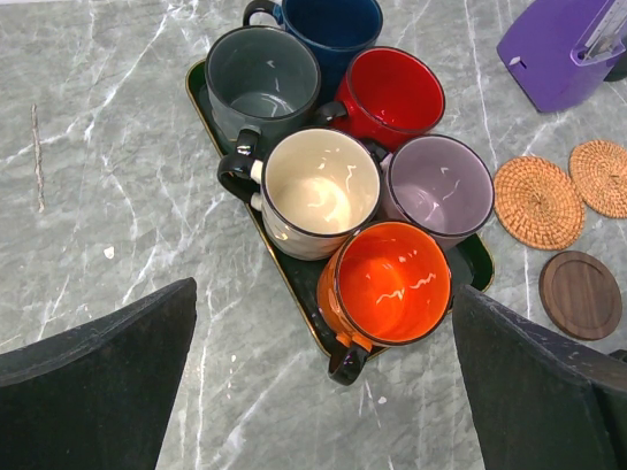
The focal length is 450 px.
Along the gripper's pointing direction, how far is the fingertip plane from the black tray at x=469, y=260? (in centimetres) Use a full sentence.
For the fingertips to be even with the black tray at x=469, y=260, the arm must advance 17.9 centimeters.
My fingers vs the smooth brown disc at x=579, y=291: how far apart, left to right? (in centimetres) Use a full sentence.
Taken left-right from the claw, the smooth brown disc at x=579, y=291 is located 24.0 centimeters to the right.
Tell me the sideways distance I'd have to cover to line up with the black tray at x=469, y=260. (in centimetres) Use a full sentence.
The side offset from the fingertips to the black tray at x=469, y=260 works out to 12.6 centimeters to the right.
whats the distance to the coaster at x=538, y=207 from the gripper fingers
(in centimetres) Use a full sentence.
The coaster at x=538, y=207 lies roughly 38.7 centimeters from the fingertips.
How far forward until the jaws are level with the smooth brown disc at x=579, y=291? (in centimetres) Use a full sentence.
Looking down the gripper's axis, the fingertips are behind the smooth brown disc at x=579, y=291 by 16.5 centimeters.
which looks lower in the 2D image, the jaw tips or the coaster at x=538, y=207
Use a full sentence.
The jaw tips are lower in the 2D image.
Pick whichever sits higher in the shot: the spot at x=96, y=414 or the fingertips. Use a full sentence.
In the shot, the fingertips appear higher than the spot at x=96, y=414.
